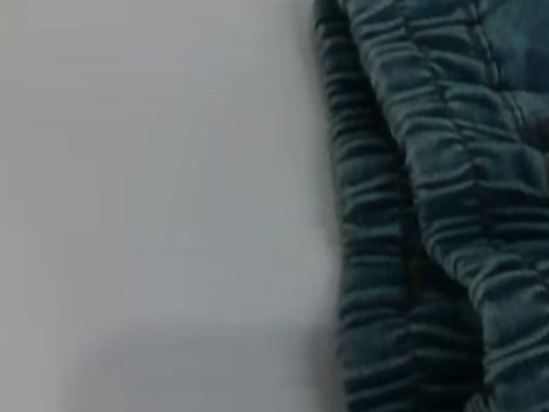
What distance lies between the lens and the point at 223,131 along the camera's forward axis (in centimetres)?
29.5

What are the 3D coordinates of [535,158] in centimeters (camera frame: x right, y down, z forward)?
(7.8, -1.4, 28.2)

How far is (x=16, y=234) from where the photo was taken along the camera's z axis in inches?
10.72

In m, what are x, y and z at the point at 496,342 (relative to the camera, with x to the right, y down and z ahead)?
(0.058, 0.036, 0.247)

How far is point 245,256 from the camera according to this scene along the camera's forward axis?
27.3 cm

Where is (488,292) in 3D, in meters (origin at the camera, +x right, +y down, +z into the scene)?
(0.057, 0.023, 0.252)

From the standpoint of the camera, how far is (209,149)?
0.957 feet

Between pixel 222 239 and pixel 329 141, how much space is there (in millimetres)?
49

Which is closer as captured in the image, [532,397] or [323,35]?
[532,397]

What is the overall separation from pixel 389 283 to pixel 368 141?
4.8 cm

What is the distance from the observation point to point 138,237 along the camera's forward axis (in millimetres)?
273

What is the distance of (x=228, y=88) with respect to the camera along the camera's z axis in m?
0.305

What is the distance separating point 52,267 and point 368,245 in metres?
0.090

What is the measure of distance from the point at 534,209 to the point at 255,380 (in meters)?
0.095

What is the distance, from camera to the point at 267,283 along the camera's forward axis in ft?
0.882

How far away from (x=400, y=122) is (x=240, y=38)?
0.066 metres

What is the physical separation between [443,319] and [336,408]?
1.56 inches

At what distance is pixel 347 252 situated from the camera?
0.276 meters

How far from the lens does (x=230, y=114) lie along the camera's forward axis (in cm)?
29.9

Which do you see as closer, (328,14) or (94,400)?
(94,400)
